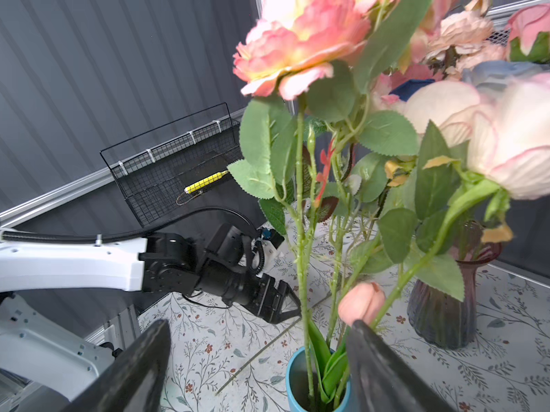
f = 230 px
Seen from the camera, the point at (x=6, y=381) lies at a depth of 53.9 cm.
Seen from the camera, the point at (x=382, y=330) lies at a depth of 49.4 cm.
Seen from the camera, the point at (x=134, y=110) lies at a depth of 58.1 cm.
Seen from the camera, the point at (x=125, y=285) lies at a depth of 29.0 cm.
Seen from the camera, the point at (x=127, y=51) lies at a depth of 54.1 cm.
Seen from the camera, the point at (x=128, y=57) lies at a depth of 54.6 cm.
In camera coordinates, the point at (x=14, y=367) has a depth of 28.9 cm.
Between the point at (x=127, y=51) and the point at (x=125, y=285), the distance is 54.5 cm.
